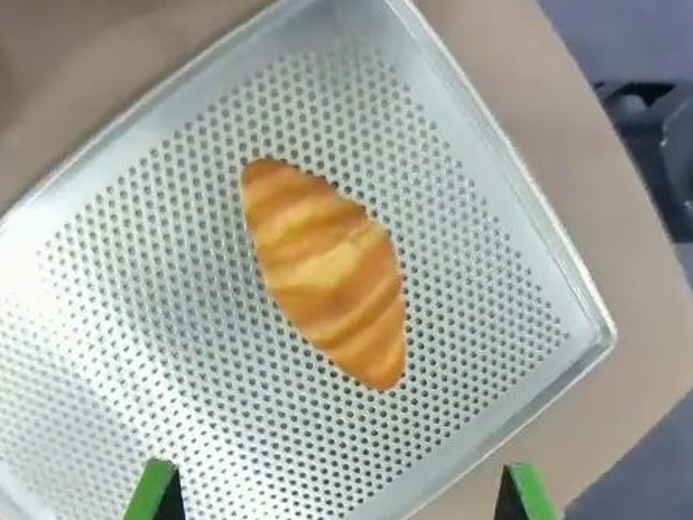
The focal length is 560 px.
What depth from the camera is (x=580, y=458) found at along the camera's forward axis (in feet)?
1.253

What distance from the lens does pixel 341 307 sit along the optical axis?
281 millimetres

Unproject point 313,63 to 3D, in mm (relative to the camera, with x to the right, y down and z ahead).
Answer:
(-19, -114, 311)

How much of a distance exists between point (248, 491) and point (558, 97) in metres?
0.325

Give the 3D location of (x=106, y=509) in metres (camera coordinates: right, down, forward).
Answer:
(-0.157, 0.159, 0.318)

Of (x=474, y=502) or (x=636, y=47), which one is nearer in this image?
(x=474, y=502)

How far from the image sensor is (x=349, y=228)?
282mm

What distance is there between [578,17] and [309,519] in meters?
1.391

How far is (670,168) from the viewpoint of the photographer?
0.904 m

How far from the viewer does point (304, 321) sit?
0.951ft

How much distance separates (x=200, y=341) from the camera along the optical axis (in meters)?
0.317

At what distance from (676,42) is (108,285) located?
164.8 centimetres

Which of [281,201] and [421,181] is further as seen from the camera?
[421,181]

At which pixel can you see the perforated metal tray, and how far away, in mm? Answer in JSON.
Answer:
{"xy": [80, 347], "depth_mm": 304}

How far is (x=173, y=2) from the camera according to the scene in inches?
11.51

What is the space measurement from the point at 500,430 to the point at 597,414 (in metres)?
0.085

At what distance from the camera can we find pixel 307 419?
0.335m

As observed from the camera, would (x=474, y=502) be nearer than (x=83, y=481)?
No
